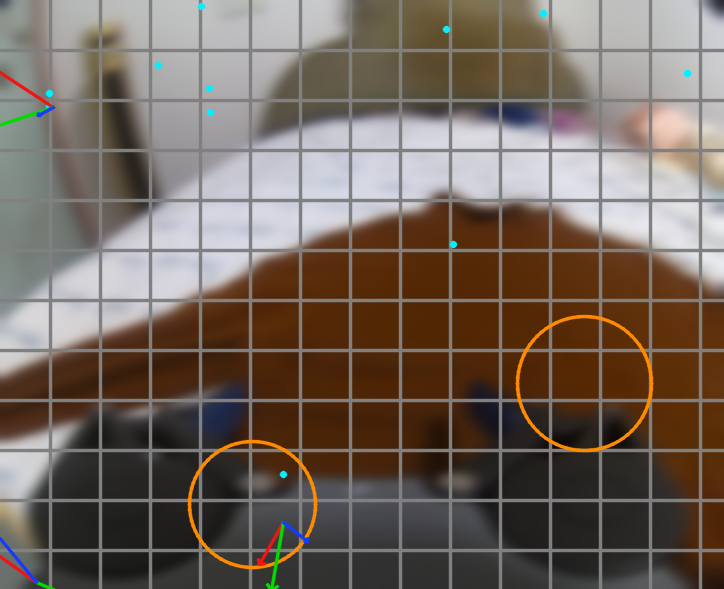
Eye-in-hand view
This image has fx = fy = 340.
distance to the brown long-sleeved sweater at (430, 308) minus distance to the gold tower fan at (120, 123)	-0.445 m
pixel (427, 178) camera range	0.447 m
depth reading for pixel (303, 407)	0.183 m
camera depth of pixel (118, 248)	0.324 m
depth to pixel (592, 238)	0.306 m
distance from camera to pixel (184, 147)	1.010 m
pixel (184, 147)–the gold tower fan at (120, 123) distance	0.333 m
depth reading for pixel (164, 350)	0.207 m
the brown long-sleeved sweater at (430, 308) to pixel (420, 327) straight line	0.021 m
